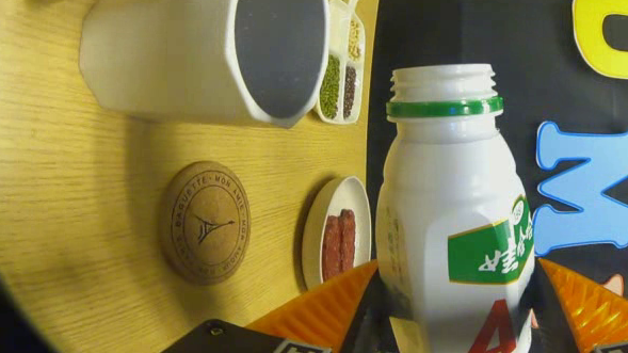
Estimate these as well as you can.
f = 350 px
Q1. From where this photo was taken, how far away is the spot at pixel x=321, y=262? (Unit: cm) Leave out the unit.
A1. 37

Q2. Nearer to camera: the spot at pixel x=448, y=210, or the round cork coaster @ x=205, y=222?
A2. spot at pixel x=448, y=210

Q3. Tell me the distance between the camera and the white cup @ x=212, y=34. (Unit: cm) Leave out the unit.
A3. 11

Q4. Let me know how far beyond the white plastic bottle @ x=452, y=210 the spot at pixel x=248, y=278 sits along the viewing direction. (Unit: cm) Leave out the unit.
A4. 21

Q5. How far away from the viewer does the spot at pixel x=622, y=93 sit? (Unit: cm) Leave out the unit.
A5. 56

